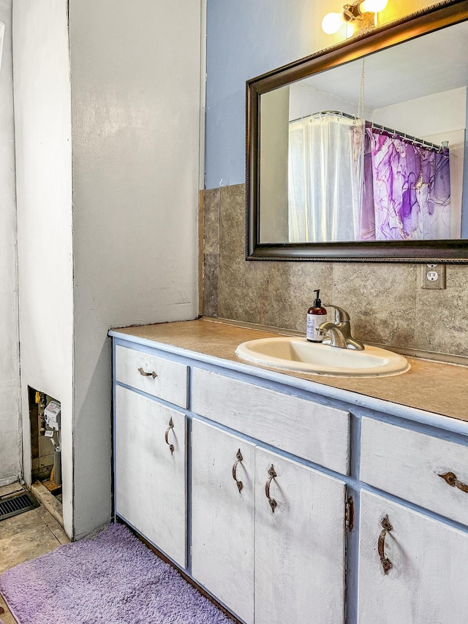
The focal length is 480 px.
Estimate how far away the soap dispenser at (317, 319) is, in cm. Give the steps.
Endpoints: (318, 289), (314, 342)
Physical size ≈ 18.5 cm
Size in the image = √((318 − 314)² + (342 − 289)²) = 53 px
Depth = focal length × physical size / size in the image = 480 × 18.5 / 53 = 167.5 cm
